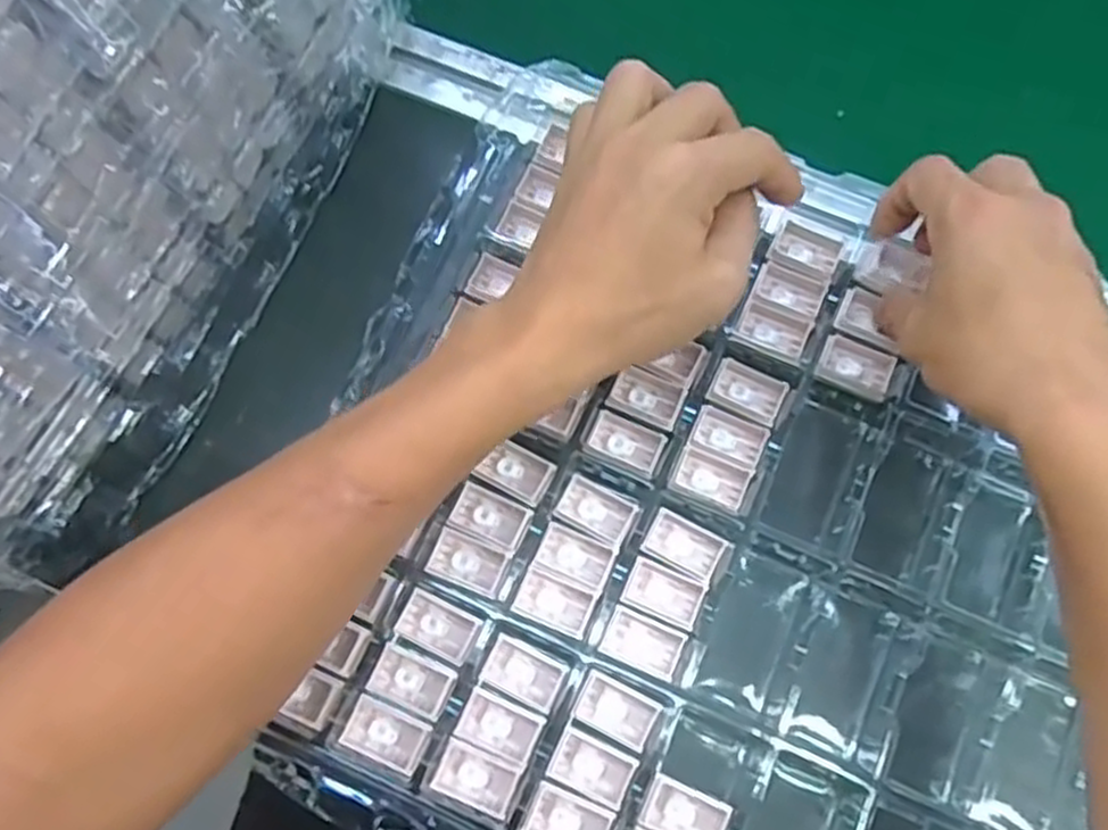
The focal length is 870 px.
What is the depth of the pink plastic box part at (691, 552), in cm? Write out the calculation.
Opposite edges: (649, 527), (720, 564)
True size ≈ 3.6 cm
Apparent size = √((720 − 649)² + (564 − 527)²) = 80 px
Distance = focal length × true size / apparent size = 870 × 3.6 / 80 = 39.1 cm
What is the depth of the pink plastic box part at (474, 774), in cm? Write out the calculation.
Opposite edges: (438, 763), (514, 797)
True size ≈ 3.5 cm
Apparent size = √((514 − 438)² + (797 − 763)²) = 83 px
Distance = focal length × true size / apparent size = 870 × 3.5 / 83 = 36.7 cm
